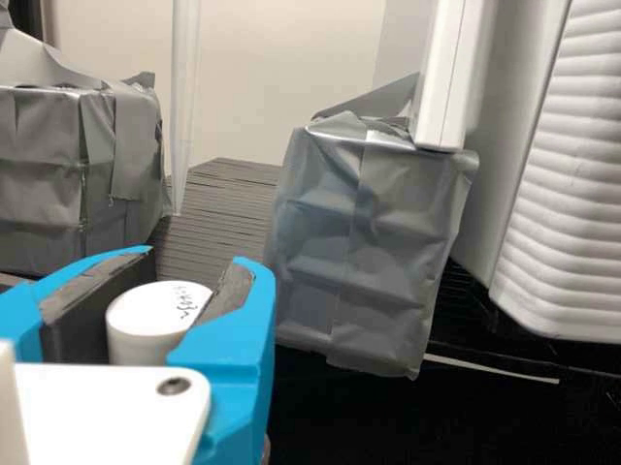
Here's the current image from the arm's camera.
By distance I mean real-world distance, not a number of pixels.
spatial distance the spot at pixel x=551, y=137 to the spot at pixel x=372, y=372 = 0.148 m.
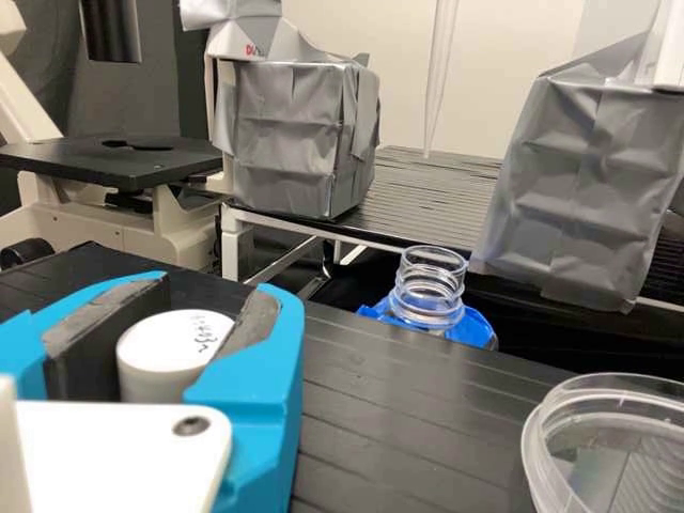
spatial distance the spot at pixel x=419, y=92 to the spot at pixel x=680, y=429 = 0.933 m.
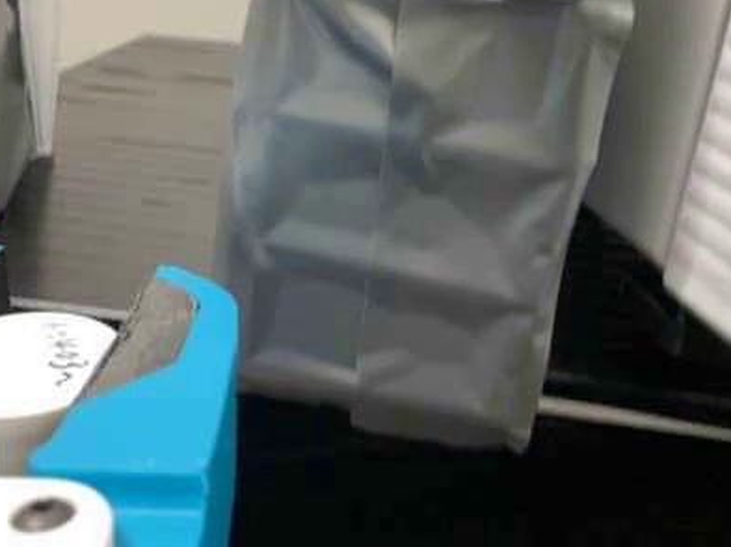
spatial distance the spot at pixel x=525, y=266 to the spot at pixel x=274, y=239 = 0.064 m.
